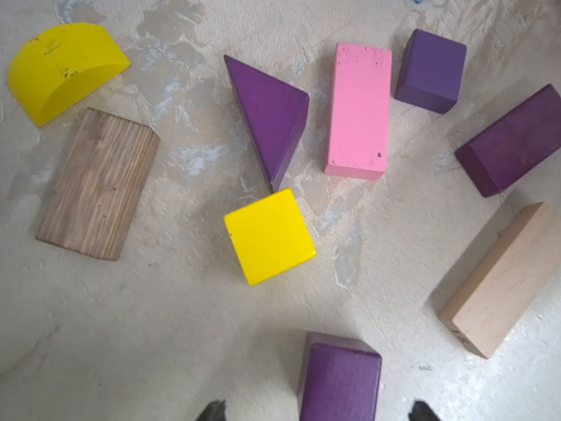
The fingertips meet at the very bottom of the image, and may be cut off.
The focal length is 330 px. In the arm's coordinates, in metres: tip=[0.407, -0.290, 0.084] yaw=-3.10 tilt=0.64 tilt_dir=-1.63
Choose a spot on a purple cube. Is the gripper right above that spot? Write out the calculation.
Purple cube: at (340, 388)
Going straight down, the gripper lands at: (313, 382)
Error right in the picture: about 0.010 m
Error up in the picture: about -0.002 m
Picture right, in the arm's axes = (cos(yaw), sin(yaw)) = (cos(-3.10), sin(-3.10)) = (-0.999, -0.042)
Picture up, in the arm's axes = (-sin(yaw), cos(yaw)) = (0.042, -0.999)
Move = error right * picture right + error up * picture up = 0.010 * (-0.999, -0.042) + (-0.002) * (0.042, -0.999) = (-0.010, 0.002) m
Goal = tip + move = (0.407, -0.290) + (-0.010, 0.002) = (0.397, -0.288) m
Length of the move = sqrt((-0.010)^2 + 0.002^2) = 0.010 m
Lined up (within 0.02 m)? 0.010 < 0.02, so yes
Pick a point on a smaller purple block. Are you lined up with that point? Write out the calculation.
Smaller purple block: at (429, 69)
Going straight down, the gripper lands at: (313, 382)
Error right in the picture: about 0.060 m
Error up in the picture: about 0.137 m
Picture right, in the arm's axes = (cos(yaw), sin(yaw)) = (cos(-3.10), sin(-3.10)) = (-0.999, -0.042)
Picture up, in the arm's axes = (-sin(yaw), cos(yaw)) = (0.042, -0.999)
Move = error right * picture right + error up * picture up = 0.060 * (-0.999, -0.042) + 0.137 * (0.042, -0.999) = (-0.054, -0.139) m
Goal = tip + move = (0.407, -0.290) + (-0.054, -0.139) = (0.353, -0.429) m
Length of the move = sqrt((-0.054)^2 + (-0.139)^2) = 0.149 m
Lined up (within 0.02 m)? 0.149 >= 0.02, so no
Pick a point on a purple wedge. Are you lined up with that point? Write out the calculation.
Purple wedge: at (271, 115)
Going straight down, the gripper lands at: (313, 382)
Error right in the picture: about -0.018 m
Error up in the picture: about 0.103 m
Picture right, in the arm's axes = (cos(yaw), sin(yaw)) = (cos(-3.10), sin(-3.10)) = (-0.999, -0.042)
Picture up, in the arm's axes = (-sin(yaw), cos(yaw)) = (0.042, -0.999)
Move = error right * picture right + error up * picture up = -0.018 * (-0.999, -0.042) + 0.103 * (0.042, -0.999) = (0.022, -0.102) m
Goal = tip + move = (0.407, -0.290) + (0.022, -0.102) = (0.429, -0.392) m
Length of the move = sqrt(0.022^2 + (-0.102)^2) = 0.104 m
Lined up (within 0.02 m)? 0.104 >= 0.02, so no
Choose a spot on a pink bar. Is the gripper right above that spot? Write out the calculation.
Pink bar: at (358, 111)
Going straight down, the gripper lands at: (313, 382)
Error right in the picture: about 0.023 m
Error up in the picture: about 0.113 m
Picture right, in the arm's axes = (cos(yaw), sin(yaw)) = (cos(-3.10), sin(-3.10)) = (-0.999, -0.042)
Picture up, in the arm's axes = (-sin(yaw), cos(yaw)) = (0.042, -0.999)
Move = error right * picture right + error up * picture up = 0.023 * (-0.999, -0.042) + 0.113 * (0.042, -0.999) = (-0.018, -0.114) m
Goal = tip + move = (0.407, -0.290) + (-0.018, -0.114) = (0.389, -0.404) m
Length of the move = sqrt((-0.018)^2 + (-0.114)^2) = 0.115 m
Lined up (within 0.02 m)? 0.115 >= 0.02, so no
